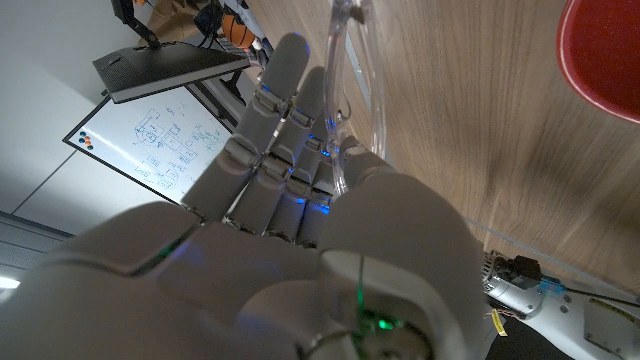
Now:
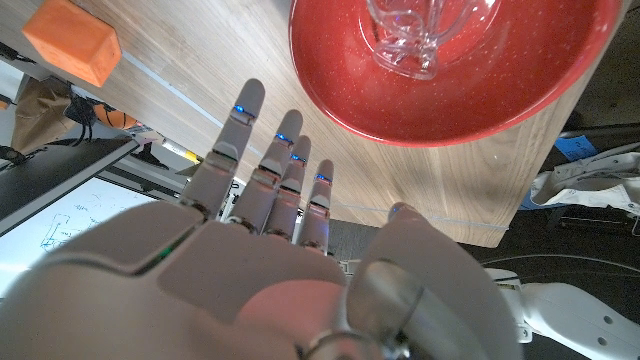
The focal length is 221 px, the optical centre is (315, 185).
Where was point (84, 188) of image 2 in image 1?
[176, 93]
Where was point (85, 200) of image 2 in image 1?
[174, 105]
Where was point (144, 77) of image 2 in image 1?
out of view
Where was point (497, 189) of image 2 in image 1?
out of view
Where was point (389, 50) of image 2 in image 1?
out of view
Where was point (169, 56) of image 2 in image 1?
out of view
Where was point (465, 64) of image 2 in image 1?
out of view
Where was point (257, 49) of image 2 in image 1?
out of view
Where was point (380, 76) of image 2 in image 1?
out of view
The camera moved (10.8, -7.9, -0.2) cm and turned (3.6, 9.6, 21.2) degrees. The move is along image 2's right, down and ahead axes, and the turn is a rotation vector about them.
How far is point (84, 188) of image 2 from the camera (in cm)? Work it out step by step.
Same point in image 1: (176, 93)
Lens distortion: small, but non-square pixels can throw off triangulation
Depth by eye ≈ 154.1 cm
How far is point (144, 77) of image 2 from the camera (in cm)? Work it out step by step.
Same point in image 1: out of view, so can't triangulate
Depth by eye ≈ 34.6 cm
